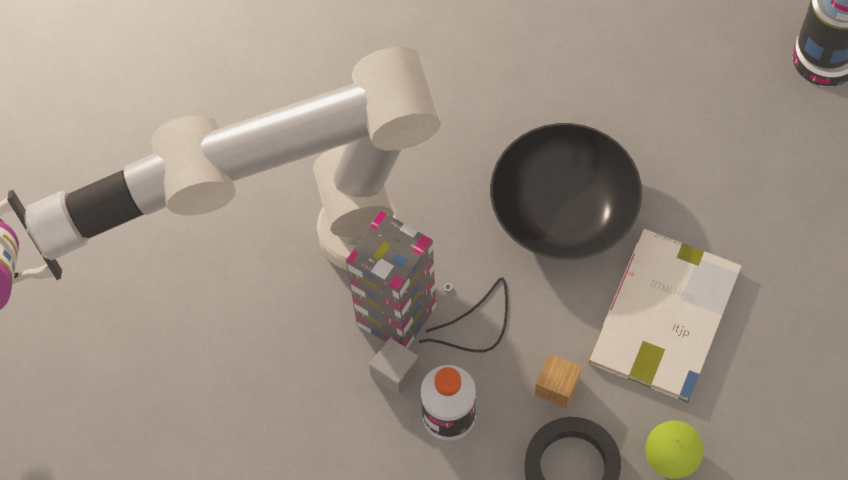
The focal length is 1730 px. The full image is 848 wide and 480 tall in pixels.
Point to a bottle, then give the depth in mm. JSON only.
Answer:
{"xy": [448, 402], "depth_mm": 1947}

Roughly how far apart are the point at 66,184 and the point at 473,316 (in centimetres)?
54.4

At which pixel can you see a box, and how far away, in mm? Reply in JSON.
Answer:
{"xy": [392, 280], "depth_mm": 1904}

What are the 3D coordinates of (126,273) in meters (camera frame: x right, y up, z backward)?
(-0.367, -0.041, -2.135)

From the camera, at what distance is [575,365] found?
2.03 metres

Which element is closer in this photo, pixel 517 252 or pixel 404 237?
pixel 404 237

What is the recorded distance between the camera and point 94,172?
2193 millimetres

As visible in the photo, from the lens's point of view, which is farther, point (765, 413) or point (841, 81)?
point (841, 81)

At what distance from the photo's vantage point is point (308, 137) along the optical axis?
185.2 cm

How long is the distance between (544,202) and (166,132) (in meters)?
0.51

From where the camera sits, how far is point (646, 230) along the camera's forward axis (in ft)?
6.97

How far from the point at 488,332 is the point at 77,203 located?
0.52 m

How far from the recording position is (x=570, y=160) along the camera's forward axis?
7.107 ft

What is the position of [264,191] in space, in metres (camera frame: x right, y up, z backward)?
(-0.201, 0.061, -2.176)

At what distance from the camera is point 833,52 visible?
214.5 cm

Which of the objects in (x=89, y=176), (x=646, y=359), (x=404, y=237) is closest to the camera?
(x=404, y=237)

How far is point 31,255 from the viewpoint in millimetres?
2148

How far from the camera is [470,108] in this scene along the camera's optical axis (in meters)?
2.22

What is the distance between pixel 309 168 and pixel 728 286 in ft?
1.78
